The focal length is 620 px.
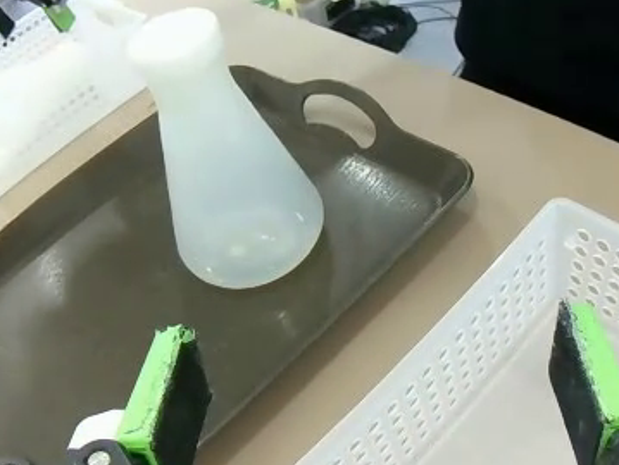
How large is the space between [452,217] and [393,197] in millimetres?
46

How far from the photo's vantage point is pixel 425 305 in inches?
14.91

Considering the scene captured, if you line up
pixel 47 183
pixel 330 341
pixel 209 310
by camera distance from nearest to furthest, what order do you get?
pixel 330 341, pixel 209 310, pixel 47 183

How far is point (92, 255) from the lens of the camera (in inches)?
18.72

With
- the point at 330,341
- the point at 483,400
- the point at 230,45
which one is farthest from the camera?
the point at 230,45

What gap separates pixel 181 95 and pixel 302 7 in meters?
2.02

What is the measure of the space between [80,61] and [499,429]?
1.812ft

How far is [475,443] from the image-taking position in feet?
1.02

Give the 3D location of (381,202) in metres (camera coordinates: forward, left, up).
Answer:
(0.442, -0.051, 0.021)

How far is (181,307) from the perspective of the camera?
1.372 feet

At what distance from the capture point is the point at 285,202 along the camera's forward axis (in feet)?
1.27

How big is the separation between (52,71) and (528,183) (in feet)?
1.58

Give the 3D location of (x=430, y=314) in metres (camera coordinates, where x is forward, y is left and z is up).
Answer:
(0.374, -0.073, -0.050)

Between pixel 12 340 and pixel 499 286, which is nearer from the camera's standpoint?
pixel 499 286

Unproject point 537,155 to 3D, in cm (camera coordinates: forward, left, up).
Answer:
(44.1, -16.9, 5.6)

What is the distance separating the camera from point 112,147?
524 millimetres

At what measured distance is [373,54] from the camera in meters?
0.58

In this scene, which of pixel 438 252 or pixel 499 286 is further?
pixel 438 252

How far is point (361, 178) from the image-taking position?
0.46 meters

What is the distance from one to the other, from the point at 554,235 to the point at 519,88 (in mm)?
287

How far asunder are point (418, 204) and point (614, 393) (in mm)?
337

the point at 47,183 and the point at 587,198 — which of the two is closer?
the point at 587,198

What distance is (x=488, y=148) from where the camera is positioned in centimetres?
45.7
